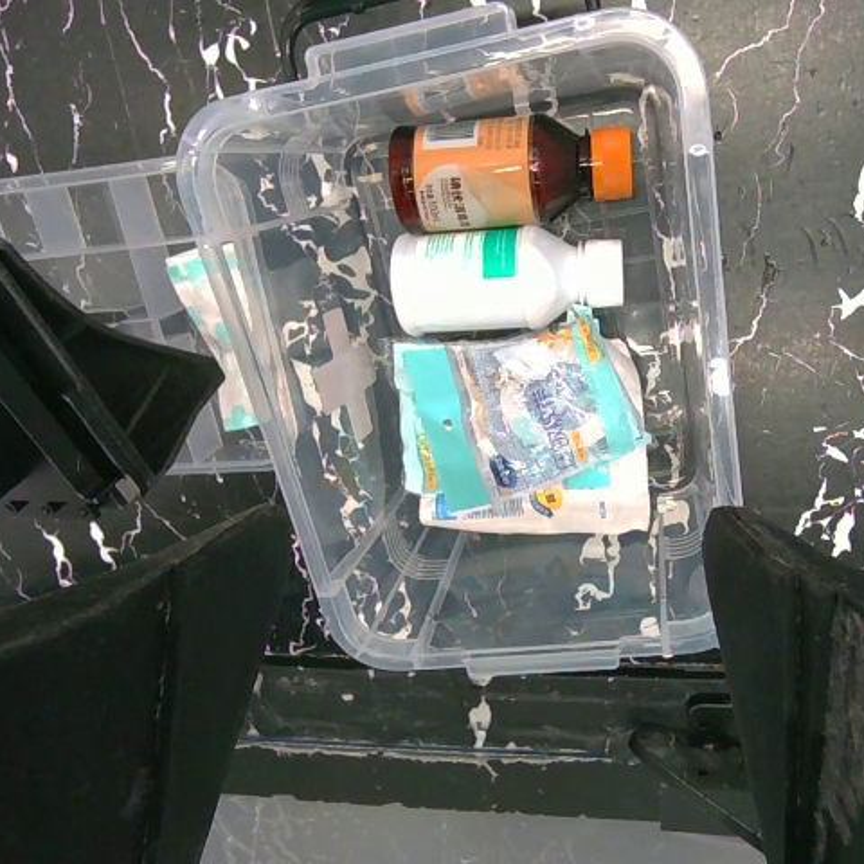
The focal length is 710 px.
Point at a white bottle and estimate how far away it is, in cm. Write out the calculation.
Pixel: (503, 278)
Edge pixels: (391, 284), (621, 273)
Apparent size = √((621 - 391)² + (284 - 273)²) = 230 px
Actual size ≈ 9.9 cm
Distance = focal length × actual size / apparent size = 710 × 9.9 / 230 = 30.6 cm
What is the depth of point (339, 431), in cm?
29.7
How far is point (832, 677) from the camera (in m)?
0.090
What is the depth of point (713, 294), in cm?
21.6
